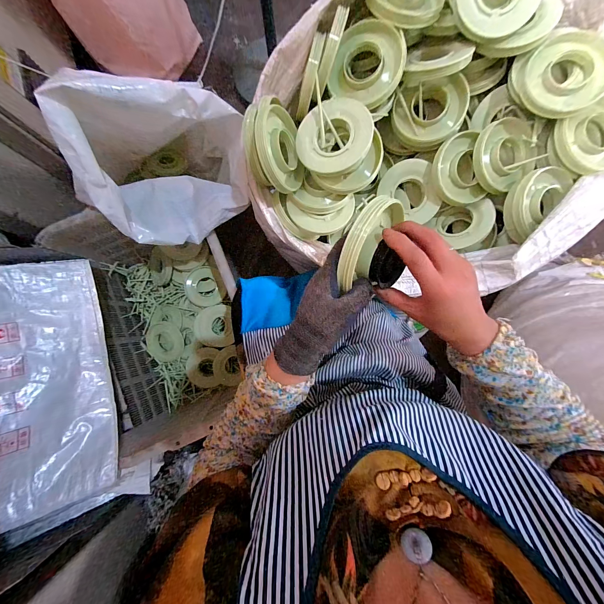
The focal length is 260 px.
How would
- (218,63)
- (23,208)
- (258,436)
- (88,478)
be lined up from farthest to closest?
1. (218,63)
2. (23,208)
3. (88,478)
4. (258,436)

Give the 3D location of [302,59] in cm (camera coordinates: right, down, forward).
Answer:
(0.0, -42.2, 44.7)

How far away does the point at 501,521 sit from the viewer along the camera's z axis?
193 millimetres

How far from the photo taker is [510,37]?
1.438 feet

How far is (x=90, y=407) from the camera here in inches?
24.36

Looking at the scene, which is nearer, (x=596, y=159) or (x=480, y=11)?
(x=480, y=11)

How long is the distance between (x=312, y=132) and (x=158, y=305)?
743mm

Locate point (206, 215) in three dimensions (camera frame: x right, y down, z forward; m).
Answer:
(-0.237, -0.215, 0.640)

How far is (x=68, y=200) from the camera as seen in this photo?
80.7 centimetres

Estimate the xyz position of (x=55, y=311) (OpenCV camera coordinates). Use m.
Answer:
(-0.618, 0.024, 0.644)

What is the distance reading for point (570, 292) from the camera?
2.203 ft

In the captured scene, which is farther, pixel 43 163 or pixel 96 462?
pixel 43 163

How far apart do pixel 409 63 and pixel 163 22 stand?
83.1 centimetres

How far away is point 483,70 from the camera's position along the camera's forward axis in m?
0.49

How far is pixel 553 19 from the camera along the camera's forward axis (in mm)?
428

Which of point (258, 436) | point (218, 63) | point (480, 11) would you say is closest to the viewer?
point (258, 436)

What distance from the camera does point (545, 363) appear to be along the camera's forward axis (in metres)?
0.50

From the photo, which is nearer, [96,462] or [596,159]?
[596,159]

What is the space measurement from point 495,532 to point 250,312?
1.351 feet

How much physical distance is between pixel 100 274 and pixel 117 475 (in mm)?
571

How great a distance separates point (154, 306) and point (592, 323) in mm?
1150

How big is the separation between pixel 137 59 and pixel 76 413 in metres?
1.12

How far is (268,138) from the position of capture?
0.42m
